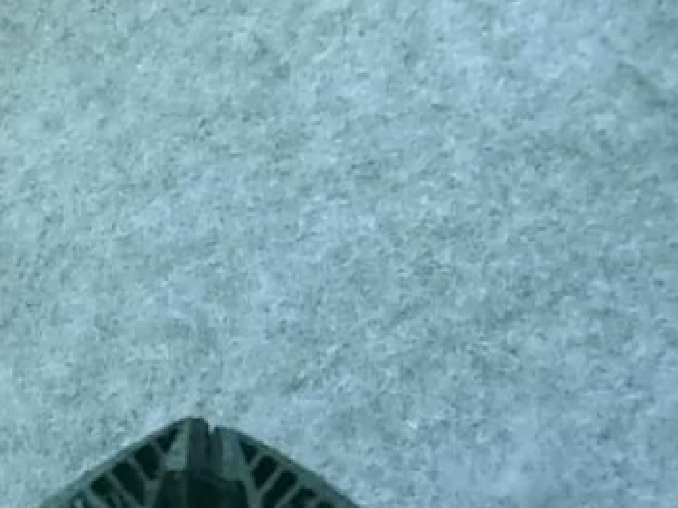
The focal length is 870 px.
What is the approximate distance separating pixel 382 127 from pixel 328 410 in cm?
6.6

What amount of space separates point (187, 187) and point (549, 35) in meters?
0.089

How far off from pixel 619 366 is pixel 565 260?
2.3cm

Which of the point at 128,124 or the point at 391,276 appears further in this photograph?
the point at 128,124

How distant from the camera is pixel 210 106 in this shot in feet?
0.702

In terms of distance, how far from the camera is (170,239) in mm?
199

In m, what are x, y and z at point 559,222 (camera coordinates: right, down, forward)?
(0.044, -0.006, 0.180)

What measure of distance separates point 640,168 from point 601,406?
0.050 m

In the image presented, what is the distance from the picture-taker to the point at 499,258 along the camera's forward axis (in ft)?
0.588

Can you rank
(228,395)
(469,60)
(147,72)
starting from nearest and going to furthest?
1. (228,395)
2. (469,60)
3. (147,72)

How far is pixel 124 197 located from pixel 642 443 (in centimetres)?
12.6

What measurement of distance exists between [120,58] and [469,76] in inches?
3.63

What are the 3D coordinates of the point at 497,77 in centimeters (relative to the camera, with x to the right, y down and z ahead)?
(3.5, -3.9, 19.8)

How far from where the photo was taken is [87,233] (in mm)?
205

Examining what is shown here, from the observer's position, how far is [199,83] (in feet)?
0.716

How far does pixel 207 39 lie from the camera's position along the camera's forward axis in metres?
0.224

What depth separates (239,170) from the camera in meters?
0.203

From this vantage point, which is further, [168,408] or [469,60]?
[469,60]

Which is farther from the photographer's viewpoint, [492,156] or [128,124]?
[128,124]

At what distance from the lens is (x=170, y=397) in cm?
18.1

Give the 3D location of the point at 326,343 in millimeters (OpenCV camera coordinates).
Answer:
(-3, 18, 179)

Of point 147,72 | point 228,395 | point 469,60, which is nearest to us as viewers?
point 228,395

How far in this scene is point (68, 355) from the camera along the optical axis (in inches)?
7.54
